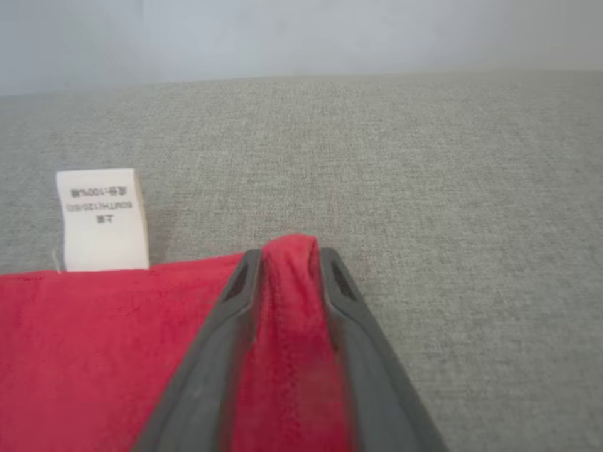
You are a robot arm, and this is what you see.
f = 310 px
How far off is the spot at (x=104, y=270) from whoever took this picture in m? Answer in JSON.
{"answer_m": 0.101}
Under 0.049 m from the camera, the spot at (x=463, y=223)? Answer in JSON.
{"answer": false}
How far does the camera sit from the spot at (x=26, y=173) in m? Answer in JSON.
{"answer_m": 0.143}
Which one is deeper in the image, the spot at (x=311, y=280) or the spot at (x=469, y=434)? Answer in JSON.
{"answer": "spot at (x=311, y=280)"}
